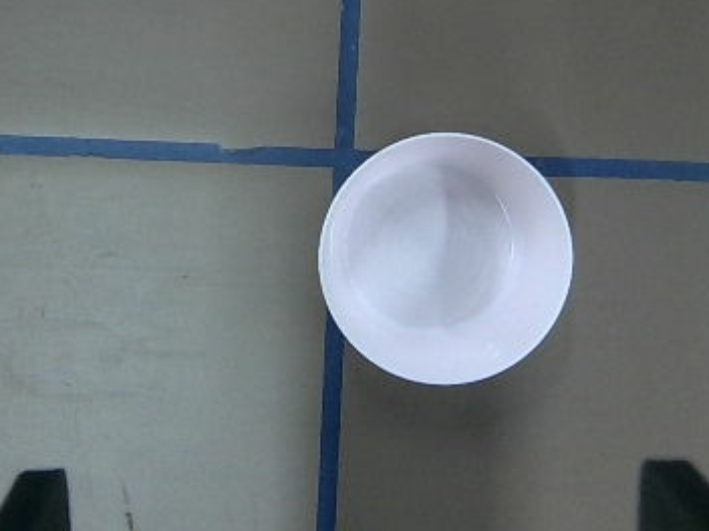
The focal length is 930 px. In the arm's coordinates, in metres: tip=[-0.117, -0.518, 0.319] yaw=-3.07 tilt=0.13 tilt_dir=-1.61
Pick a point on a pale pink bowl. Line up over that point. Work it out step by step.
Pale pink bowl: pixel (446, 260)
Where the gripper would land: (296, 272)
Error right in the image ≈ 0.076 m
Error up in the image ≈ 0.005 m
Image right, in the arm's axes = (cos(yaw), sin(yaw)) = (cos(-3.07), sin(-3.07)) = (-0.997, -0.072)
Image up, in the arm's axes = (-sin(yaw), cos(yaw)) = (0.072, -0.997)
Move = error right × image right + error up × image up = 0.076 × (-0.997, -0.072) + 0.005 × (0.072, -0.997) = (-0.075, -0.010) m
Goal = tip + move = (-0.117, -0.518) + (-0.075, -0.010) = (-0.192, -0.528) m
Distance to move = √((-0.075)² + (-0.010)²) = 0.076 m
Lined up already (within 0.02 m)? 0.076 ≥ 0.02, so no
